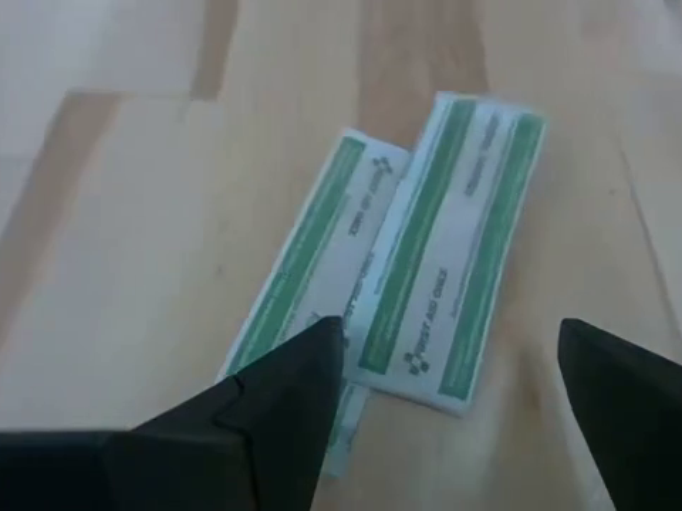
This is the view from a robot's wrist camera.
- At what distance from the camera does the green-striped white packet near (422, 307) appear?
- 0.119m
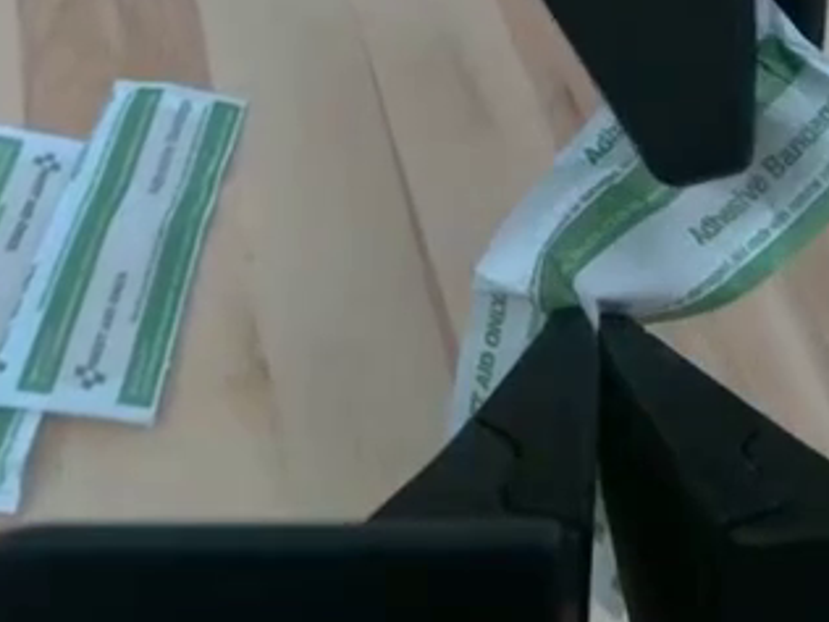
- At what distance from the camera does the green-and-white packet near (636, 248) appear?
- 0.114m
